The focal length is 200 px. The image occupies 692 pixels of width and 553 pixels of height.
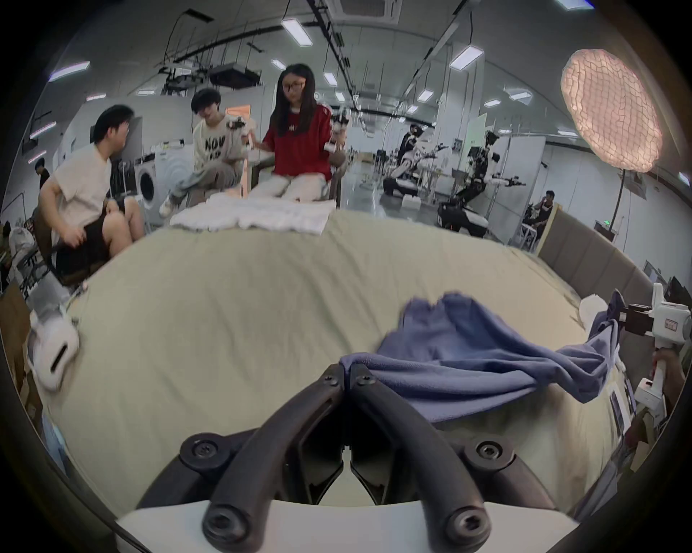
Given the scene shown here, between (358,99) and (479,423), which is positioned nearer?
(479,423)

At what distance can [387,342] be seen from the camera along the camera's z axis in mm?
314

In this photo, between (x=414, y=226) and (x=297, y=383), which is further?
(x=414, y=226)

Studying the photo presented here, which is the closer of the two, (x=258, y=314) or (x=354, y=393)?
(x=354, y=393)

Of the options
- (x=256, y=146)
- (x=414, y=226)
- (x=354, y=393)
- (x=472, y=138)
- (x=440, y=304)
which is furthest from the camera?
(x=472, y=138)

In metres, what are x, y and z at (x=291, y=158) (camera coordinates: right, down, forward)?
(-0.319, -0.680, 1.022)

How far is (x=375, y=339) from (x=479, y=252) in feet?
2.35

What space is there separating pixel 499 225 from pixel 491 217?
344 millimetres

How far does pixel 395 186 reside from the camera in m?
3.55

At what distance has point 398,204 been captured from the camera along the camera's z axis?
130.31 inches

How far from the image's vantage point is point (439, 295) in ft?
1.50

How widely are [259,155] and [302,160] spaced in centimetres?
39.0

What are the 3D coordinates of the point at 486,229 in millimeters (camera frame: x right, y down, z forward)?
(1839, -627, 2241)

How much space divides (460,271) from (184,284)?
74.7 centimetres

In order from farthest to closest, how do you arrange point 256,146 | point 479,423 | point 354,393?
1. point 256,146
2. point 479,423
3. point 354,393

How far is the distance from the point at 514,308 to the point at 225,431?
2.282 feet

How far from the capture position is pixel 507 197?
7.567 feet

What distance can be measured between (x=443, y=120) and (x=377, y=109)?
243.1cm

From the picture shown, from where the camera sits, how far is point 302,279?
43.6 centimetres

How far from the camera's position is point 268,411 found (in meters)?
0.20

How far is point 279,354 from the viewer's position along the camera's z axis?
0.907ft

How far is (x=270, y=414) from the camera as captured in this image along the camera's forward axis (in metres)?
0.20

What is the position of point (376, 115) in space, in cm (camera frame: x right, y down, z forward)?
(99.6, -539.0, 539.0)
